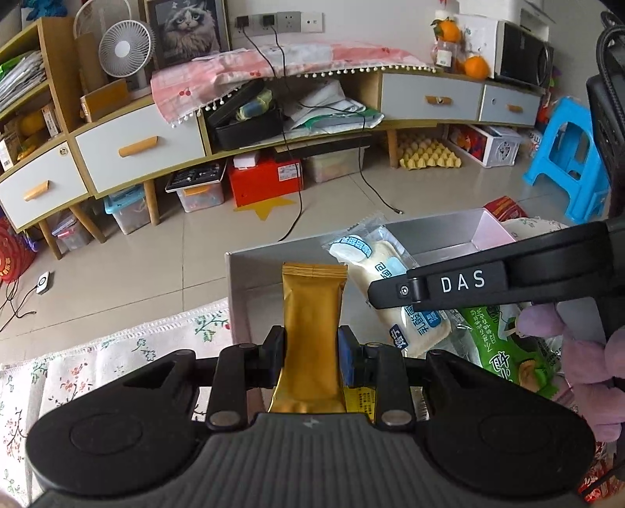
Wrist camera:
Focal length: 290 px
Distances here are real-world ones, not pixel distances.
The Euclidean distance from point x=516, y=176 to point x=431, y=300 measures 1340mm.
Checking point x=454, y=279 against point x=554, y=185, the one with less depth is point x=454, y=279.
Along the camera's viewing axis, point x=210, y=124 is 684mm out.
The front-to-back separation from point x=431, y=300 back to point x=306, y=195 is 813mm.
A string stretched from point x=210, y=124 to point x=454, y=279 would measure 774mm.
